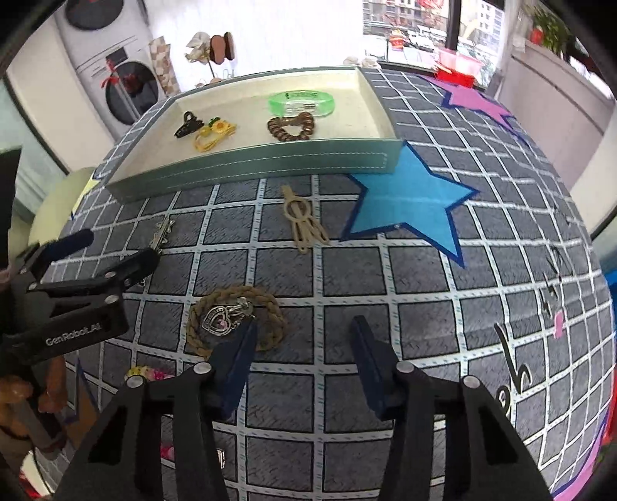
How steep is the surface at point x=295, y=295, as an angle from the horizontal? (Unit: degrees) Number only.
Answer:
0
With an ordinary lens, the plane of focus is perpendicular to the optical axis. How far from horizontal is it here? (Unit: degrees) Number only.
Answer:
30
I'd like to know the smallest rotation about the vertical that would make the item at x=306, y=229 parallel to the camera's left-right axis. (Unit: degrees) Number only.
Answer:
66
